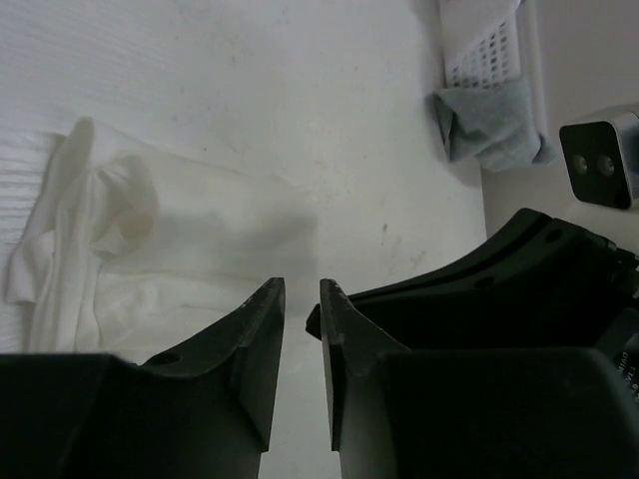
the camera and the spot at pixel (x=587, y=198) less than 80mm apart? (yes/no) No.
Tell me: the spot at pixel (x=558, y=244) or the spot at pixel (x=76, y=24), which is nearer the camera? The spot at pixel (x=558, y=244).
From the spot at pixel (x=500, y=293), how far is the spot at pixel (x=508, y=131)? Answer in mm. 407mm.
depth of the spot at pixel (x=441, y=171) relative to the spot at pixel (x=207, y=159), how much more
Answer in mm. 310mm.
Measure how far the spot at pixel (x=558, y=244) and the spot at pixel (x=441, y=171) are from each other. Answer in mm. 412mm.
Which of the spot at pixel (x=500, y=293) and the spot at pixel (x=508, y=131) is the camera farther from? The spot at pixel (x=508, y=131).
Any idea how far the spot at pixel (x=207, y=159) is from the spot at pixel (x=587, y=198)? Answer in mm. 207mm.
